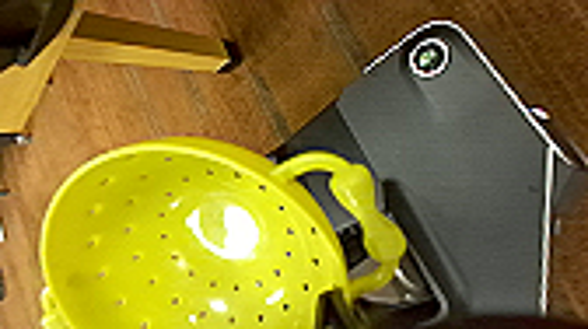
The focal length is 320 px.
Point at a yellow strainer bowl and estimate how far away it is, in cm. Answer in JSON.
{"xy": [190, 243], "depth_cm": 16.5}
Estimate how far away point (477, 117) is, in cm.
44.8
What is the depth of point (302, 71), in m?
0.929
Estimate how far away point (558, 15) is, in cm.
59.9
